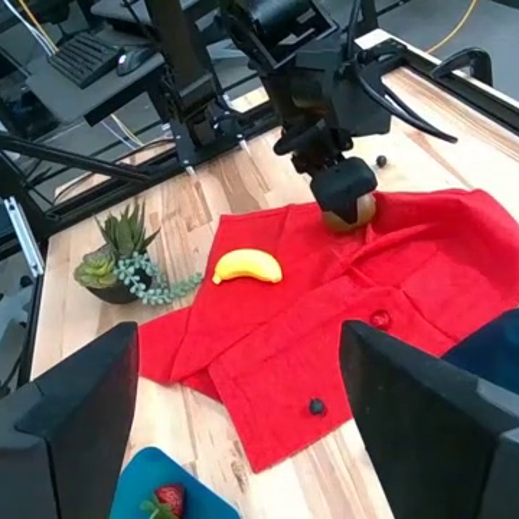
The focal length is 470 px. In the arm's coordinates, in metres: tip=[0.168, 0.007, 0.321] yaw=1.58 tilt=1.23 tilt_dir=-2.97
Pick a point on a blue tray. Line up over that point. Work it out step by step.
Blue tray: at (152, 470)
Where the gripper would land: below the image
Gap right in the image ~ -0.193 m
Gap up in the image ~ 0.120 m
Image right, in the arm's axes = (cos(yaw), sin(yaw)) = (cos(1.58), sin(1.58)) = (-0.009, 1.000)
Image up, in the arm's axes = (-sin(yaw), cos(yaw)) = (-1.000, -0.009)
Move = gap right * image right + gap up * image up = -0.193 * (-0.009, 1.000) + 0.120 * (-1.000, -0.009) = (-0.118, -0.194) m
Target = tip + move = (0.168, 0.007) + (-0.118, -0.194) = (0.050, -0.187) m
Distance to move = sqrt((-0.118)**2 + (-0.194)**2) = 0.227 m
Lined up before moving (within 0.02 m)? 0.227 >= 0.02, so no
